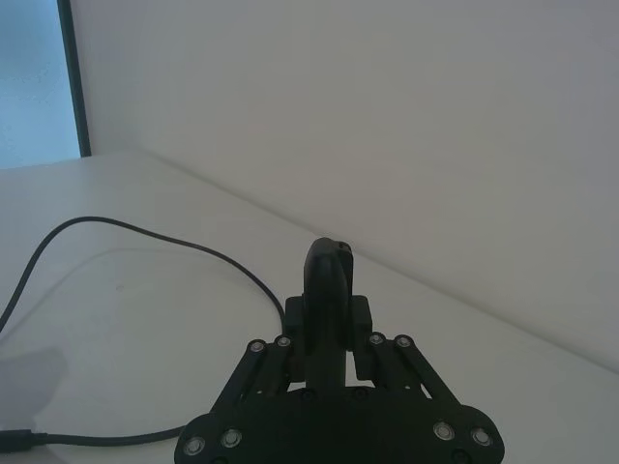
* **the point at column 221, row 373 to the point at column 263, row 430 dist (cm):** 26
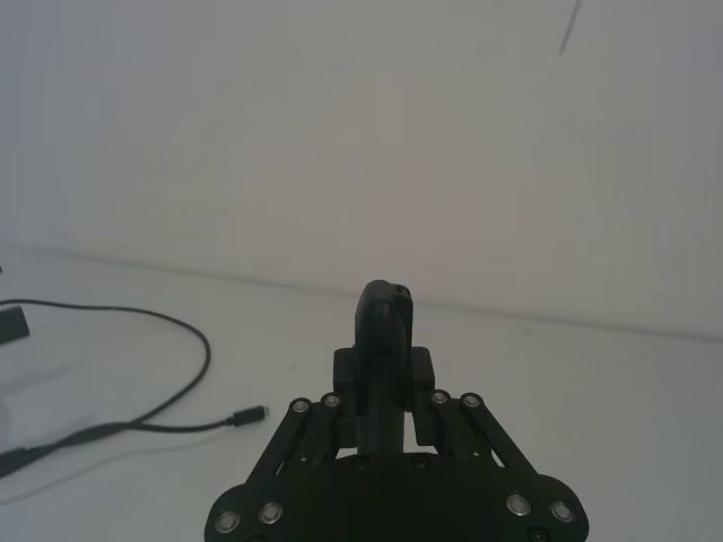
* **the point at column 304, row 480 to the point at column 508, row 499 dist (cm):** 5
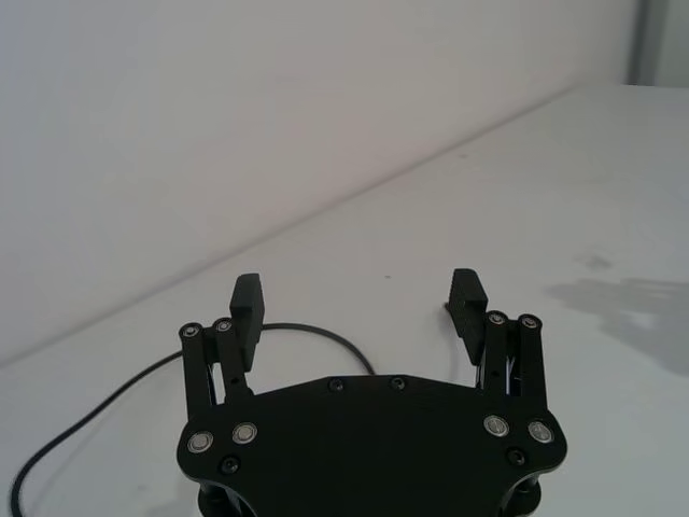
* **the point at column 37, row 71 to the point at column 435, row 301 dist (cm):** 40
